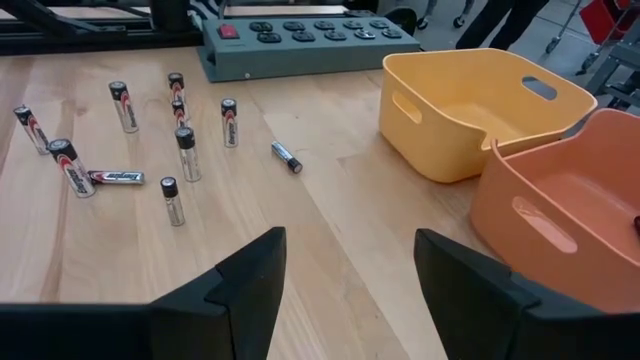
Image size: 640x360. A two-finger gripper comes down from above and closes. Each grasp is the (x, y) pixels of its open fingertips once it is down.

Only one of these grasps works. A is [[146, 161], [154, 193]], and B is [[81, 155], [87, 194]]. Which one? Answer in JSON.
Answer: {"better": "B", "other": "slips"}

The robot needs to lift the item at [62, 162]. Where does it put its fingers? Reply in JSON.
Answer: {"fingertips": [[81, 201], [97, 152]]}

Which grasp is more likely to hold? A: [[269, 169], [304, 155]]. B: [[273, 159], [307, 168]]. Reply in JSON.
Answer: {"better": "A", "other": "slips"}

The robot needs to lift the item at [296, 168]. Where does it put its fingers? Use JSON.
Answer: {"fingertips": [[271, 164], [298, 154]]}

